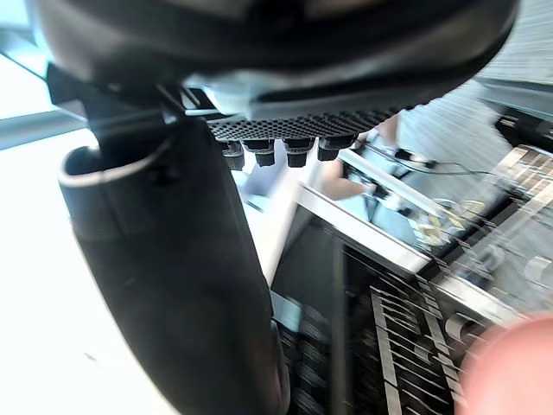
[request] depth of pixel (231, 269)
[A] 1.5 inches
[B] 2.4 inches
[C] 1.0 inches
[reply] [B] 2.4 inches
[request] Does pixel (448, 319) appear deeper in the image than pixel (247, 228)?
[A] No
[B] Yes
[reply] [B] Yes
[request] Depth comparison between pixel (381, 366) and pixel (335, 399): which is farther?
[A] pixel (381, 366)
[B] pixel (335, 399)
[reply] [A] pixel (381, 366)
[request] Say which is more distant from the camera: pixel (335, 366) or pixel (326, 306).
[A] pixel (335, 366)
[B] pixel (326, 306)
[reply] [B] pixel (326, 306)
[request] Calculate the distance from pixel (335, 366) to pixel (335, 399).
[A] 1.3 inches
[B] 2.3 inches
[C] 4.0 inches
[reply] [A] 1.3 inches
